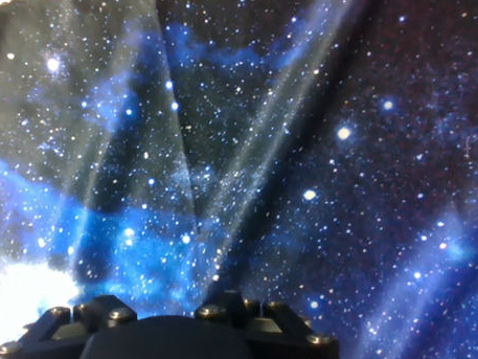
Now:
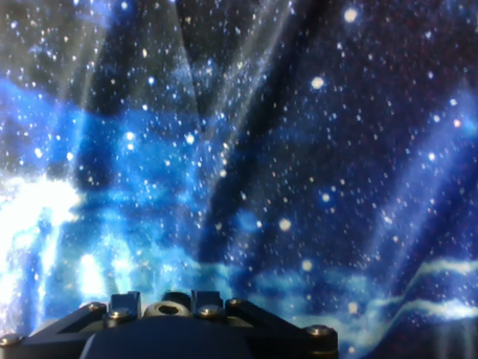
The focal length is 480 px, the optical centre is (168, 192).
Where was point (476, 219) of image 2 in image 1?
[460, 336]
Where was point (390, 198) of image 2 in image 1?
[376, 310]
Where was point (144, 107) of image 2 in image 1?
[144, 206]
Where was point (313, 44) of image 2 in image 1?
[306, 158]
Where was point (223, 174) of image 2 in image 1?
[215, 278]
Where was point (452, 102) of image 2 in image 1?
[439, 223]
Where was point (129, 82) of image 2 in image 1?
[130, 181]
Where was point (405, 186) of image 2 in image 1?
[390, 300]
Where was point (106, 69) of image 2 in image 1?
[108, 170]
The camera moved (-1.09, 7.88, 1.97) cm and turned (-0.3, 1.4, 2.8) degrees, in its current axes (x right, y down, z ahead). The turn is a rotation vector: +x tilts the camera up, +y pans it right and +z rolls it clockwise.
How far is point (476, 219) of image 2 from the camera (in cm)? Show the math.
In image 1: (460, 336)
Lens distortion: too large to triangulate
Estimated depth ≈ 36.8 cm
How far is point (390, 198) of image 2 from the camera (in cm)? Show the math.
In image 1: (376, 310)
Lens distortion: too large to triangulate
Estimated depth ≈ 37.1 cm
